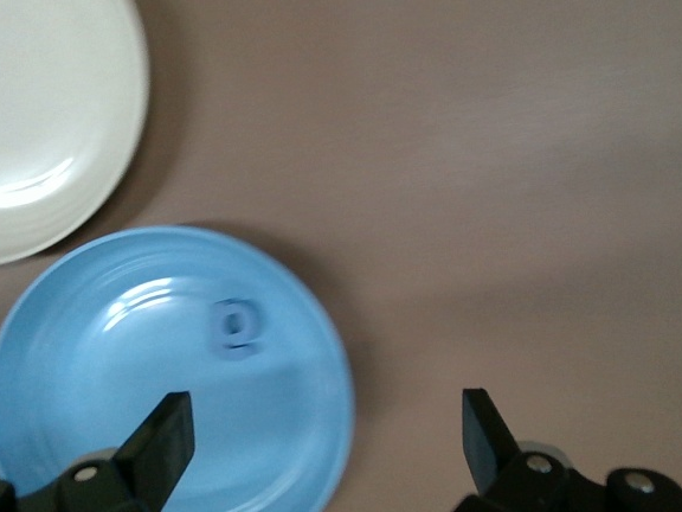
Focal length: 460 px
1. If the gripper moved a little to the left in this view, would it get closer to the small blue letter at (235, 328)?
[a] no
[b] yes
b
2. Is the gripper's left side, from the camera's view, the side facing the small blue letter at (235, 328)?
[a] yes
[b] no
a
